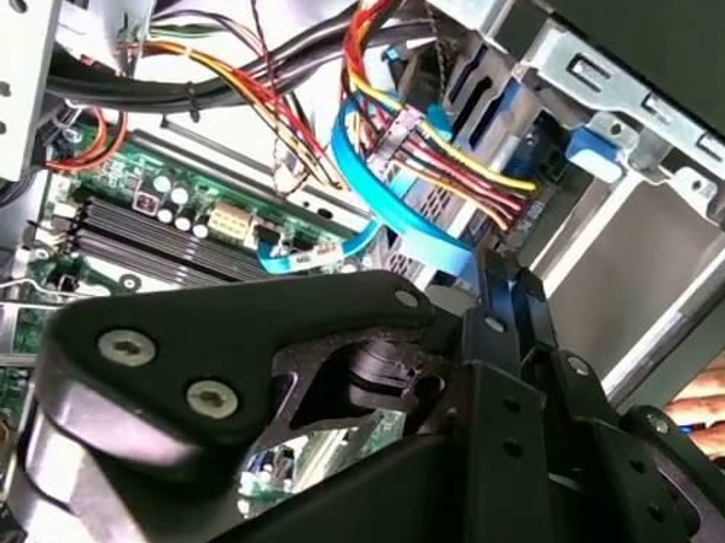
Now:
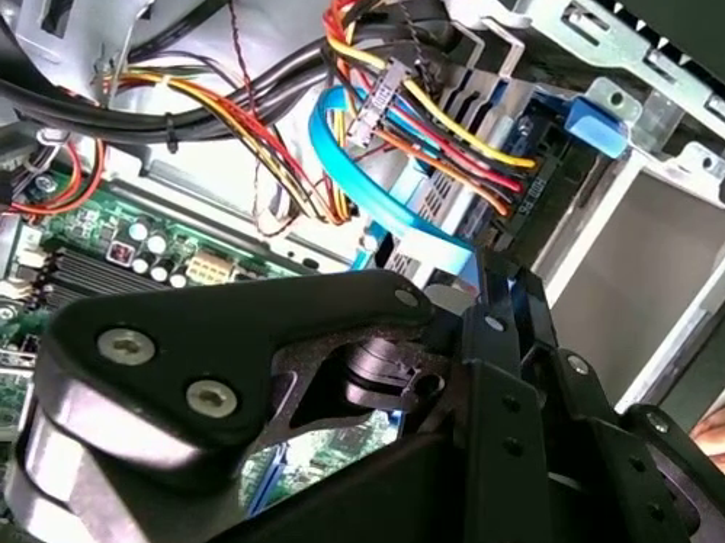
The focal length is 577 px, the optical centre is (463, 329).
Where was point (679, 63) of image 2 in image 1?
[675, 107]
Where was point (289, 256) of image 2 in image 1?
[305, 206]
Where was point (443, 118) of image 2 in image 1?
[451, 149]
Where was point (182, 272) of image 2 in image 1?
[204, 221]
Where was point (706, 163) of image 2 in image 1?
[696, 185]
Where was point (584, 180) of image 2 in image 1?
[583, 194]
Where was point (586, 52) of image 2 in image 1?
[587, 97]
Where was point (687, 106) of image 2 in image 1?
[680, 145]
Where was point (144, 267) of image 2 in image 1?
[168, 217]
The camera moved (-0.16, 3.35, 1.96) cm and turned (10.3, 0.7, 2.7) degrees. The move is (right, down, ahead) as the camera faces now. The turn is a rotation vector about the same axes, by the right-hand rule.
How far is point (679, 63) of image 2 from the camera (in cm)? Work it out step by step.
Match in image 1: (675, 107)
Lens distortion: small
Corrected for the turn = (675, 107) rotated by (-10.3, -0.7, -2.7) degrees = (649, 211)
Shift in y = 211 − 63 = 148 px
Pixels from centre = 211 − 329 = -118 px
Depth = (focal length × move down − pixels from centre × move ahead) / shift = (577 × 3.35 − (-118) × 1.96) / 148 = (1932.95 − (-231.28)) / 148 = 2164.23 / 148 = 14.6 cm
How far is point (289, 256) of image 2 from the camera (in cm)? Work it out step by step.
Match in image 1: (305, 206)
Lens distortion: small
Corrected for the turn = (305, 206) rotated by (-10.3, -0.7, -2.7) degrees = (298, 319)
Shift in y = 319 − 256 = 63 px
Pixels from centre = 319 − 329 = -10 px
Depth = (focal length × move down − pixels from centre × move ahead) / shift = (577 × 3.35 − (-10) × 1.96) / 63 = (1932.95 − (-19.6)) / 63 = 1952.55 / 63 = 31.0 cm
